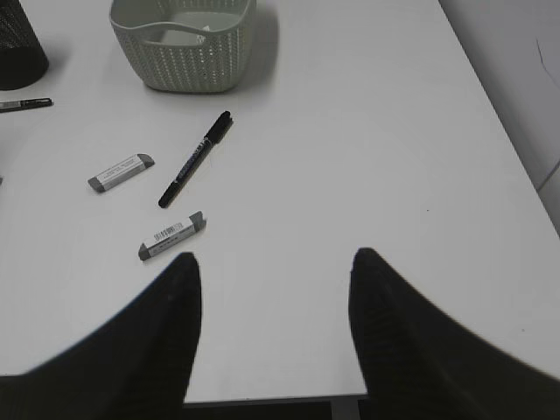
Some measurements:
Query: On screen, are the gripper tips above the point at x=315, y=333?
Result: Yes.
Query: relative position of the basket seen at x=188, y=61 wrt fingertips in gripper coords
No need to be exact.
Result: Seen from the gripper's frame, the fingertips reach the basket seen at x=188, y=61 by moving 9 centimeters left, 1 centimeter up and 38 centimeters forward.
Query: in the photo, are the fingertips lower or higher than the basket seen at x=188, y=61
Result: The fingertips are lower in the photo.
